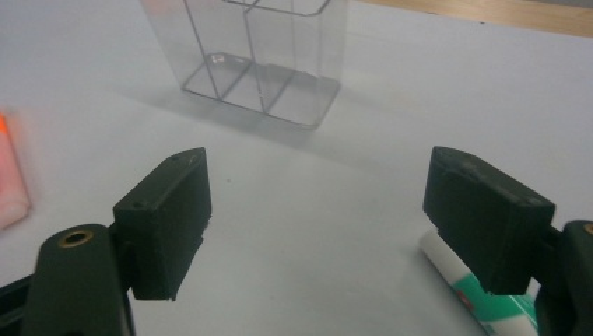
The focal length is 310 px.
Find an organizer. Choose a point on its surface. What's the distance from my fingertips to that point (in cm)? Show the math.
Where the fingertips would meet: pixel (320, 185), depth ≈ 11.2 cm
Organizer: pixel (253, 51), depth ≈ 18.7 cm
Ahead = object depth - fingertip depth = 18.7 - 11.2 = 7.5 cm
Right of the fingertips ≈ -3.5 cm
Down from the fingertips ≈ -7.8 cm
Straight-line distance = √(ahead² + right² + down²) = √(7.5² + (-3.5)² + (-7.8)²) = 11.4 cm
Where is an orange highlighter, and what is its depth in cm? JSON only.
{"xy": [16, 203], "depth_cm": 18.7}
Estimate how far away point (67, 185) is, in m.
0.21
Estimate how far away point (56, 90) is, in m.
0.27
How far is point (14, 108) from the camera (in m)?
0.26
